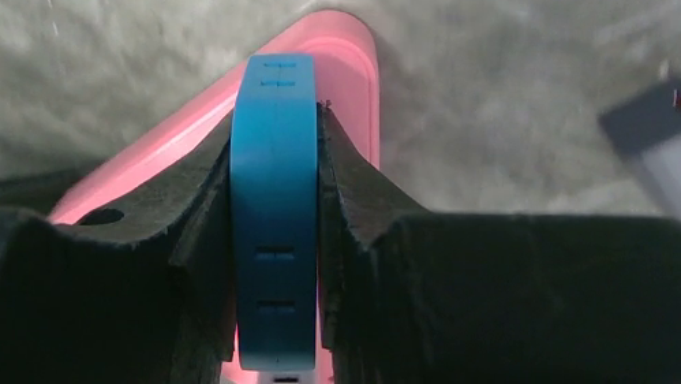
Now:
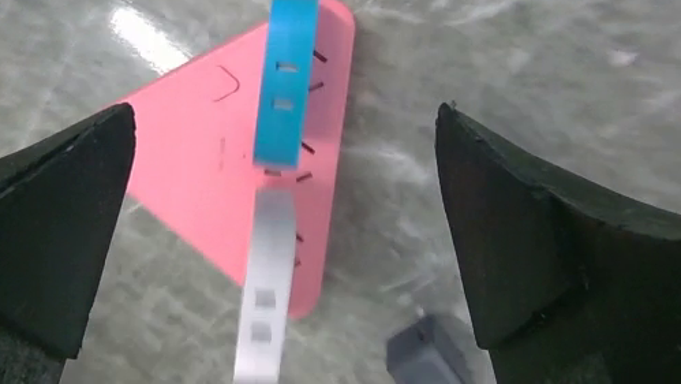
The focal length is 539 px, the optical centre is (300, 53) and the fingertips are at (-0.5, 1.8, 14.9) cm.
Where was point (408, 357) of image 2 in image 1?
[665, 144]
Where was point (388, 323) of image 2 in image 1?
[602, 90]
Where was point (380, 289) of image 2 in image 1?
[598, 36]
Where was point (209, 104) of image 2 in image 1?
out of view
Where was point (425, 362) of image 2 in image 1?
out of view
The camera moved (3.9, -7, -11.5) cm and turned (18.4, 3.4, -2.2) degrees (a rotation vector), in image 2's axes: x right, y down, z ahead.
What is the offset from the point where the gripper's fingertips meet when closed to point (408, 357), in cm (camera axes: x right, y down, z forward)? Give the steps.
In image 1: (665, 144)
Lens distortion: small
Corrected for the turn = (665, 144) rotated by (-18.4, -3.4, 2.2) degrees = (652, 347)
Shift in x = 652 − 408 = 244 px
Pixels from centre = 652 − 300 = 352 px
Depth = (focal length × move right − pixels from centre × move ahead) / shift = (539 × 3.9 − 352 × (-11.5)) / 244 = (2102.1 − (-4048)) / 244 = 6150.1 / 244 = 25.2 cm
Right of the camera ≈ 5.1 cm
Down from the camera ≈ 14.4 cm
From the fingertips = (right, down, depth) − fingertips = (5.1, 14.4, 25.2) − (-0.5, 1.8, 14.9) = (5.6, 12.6, 10.3) cm
Is that point where the fingertips would close? no
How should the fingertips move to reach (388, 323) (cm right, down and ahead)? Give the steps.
In image 1: (602, 90)
Lens distortion: small
Corrected for the turn = (602, 90) rotated by (-18.4, -3.4, 2.2) degrees = (578, 282)
Shift in x = 578 − 388 = 190 px
Pixels from centre = 578 − 300 = 278 px
Depth = (focal length × move right − pixels from centre × move ahead) / shift = (539 × 3.9 − 278 × (-11.5)) / 190 = (2102.1 − (-3197)) / 190 = 5299.1 / 190 = 27.9 cm
Right of the camera = (x − centre x) × depth / focal length = (388 − 300) × 27.9 / 539 = 4.6 cm
Down from the camera = (y − centre y) × depth / focal length = (323 − 53) × 27.9 / 539 = 14.0 cm
From the fingertips = (right, down, depth) − fingertips = (4.6, 14.0, 27.9) − (-0.5, 1.8, 14.9) = (5.1, 12.2, 13.0) cm
Is that point where the fingertips would close? no
